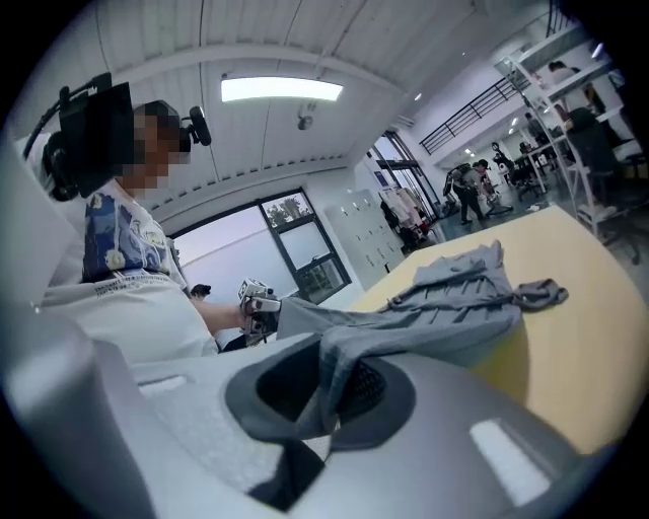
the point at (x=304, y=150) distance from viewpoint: 2.40 m
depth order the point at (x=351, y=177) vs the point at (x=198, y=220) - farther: the point at (x=351, y=177)
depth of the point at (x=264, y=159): 2.13 m
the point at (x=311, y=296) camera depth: 2.71 m
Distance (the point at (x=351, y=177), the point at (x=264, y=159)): 2.00 m
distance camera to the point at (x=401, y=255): 2.76 m
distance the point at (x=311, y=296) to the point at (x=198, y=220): 2.43 m
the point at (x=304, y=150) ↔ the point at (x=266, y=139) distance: 0.84 m
